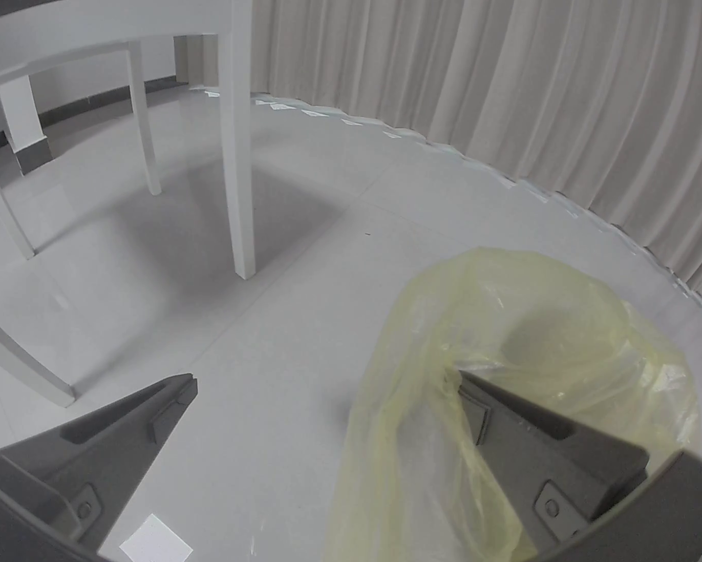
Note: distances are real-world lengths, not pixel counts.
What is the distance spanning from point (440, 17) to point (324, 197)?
3.186 ft

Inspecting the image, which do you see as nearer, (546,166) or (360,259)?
(360,259)

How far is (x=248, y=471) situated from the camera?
254 millimetres

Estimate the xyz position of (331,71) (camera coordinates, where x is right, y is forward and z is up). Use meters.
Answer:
(-0.066, 1.054, 1.018)

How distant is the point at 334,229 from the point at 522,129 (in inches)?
38.54

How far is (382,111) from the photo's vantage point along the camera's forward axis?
112.4 cm

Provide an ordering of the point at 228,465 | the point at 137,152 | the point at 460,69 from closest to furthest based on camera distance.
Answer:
the point at 228,465
the point at 137,152
the point at 460,69

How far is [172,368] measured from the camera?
301mm

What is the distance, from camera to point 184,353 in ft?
1.047

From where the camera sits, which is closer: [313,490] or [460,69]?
[313,490]

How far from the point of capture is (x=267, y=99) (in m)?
1.239

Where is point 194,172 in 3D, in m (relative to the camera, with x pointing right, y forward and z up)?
(-0.430, 0.614, 0.296)

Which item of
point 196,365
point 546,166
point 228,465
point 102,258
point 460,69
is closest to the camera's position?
point 228,465

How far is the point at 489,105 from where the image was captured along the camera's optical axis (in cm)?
89.7

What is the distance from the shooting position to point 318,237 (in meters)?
0.535

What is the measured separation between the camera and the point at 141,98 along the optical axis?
13.57 inches

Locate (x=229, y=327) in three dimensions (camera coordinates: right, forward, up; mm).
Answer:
(-176, 365, -72)

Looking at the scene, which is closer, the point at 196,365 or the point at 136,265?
the point at 196,365

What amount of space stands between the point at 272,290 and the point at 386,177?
1.827 ft

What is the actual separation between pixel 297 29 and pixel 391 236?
4.127ft

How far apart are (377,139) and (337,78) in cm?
44.0

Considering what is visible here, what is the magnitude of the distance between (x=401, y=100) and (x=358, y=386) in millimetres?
1175

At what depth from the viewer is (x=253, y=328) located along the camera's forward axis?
373 millimetres
